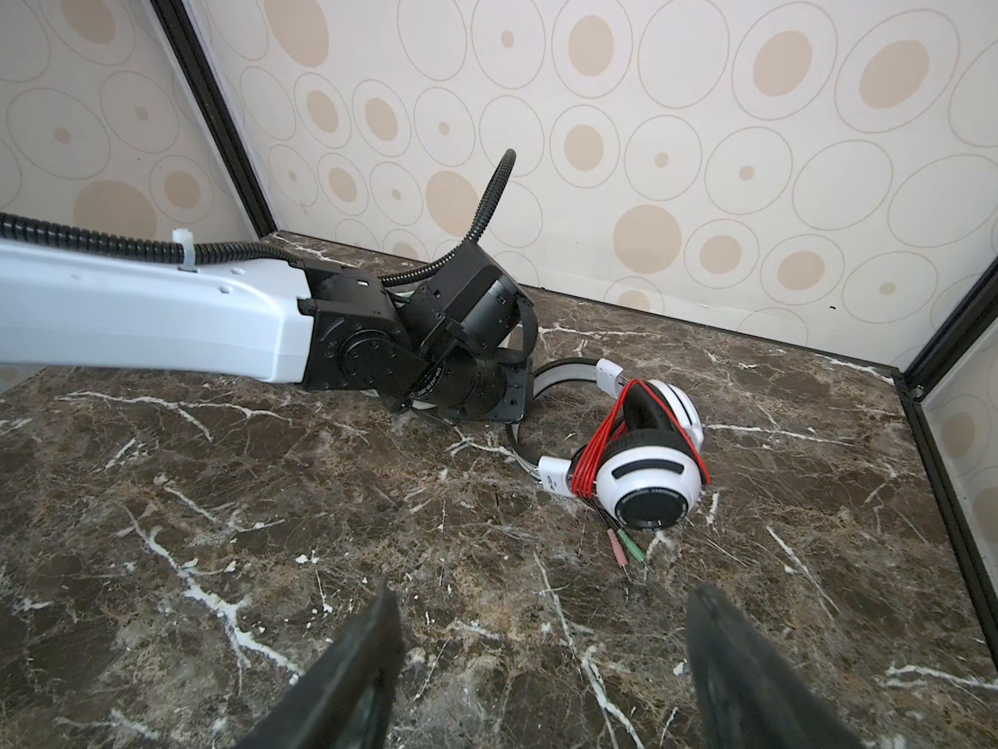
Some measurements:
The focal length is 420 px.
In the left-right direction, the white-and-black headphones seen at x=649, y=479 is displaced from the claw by nine centimetres to the right.
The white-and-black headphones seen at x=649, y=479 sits thirty-six centimetres from the camera.
